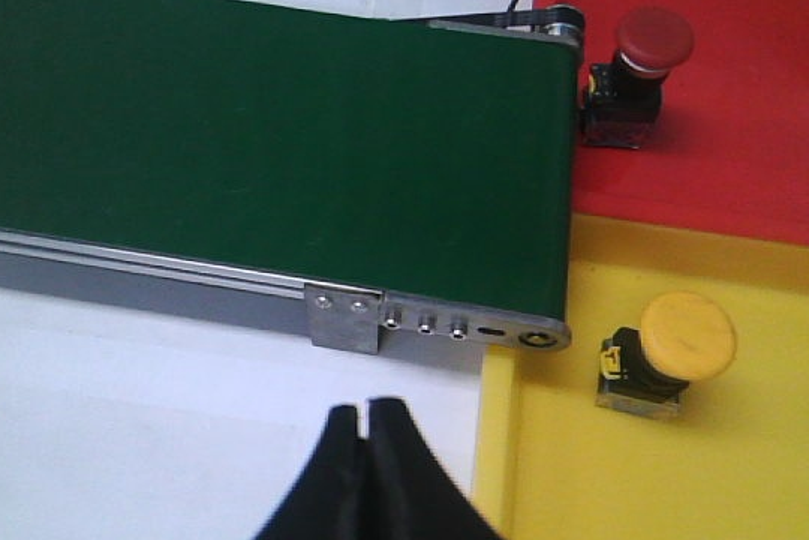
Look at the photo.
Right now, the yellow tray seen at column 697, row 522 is 28 cm from the gripper tips.
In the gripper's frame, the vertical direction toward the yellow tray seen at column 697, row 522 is down.
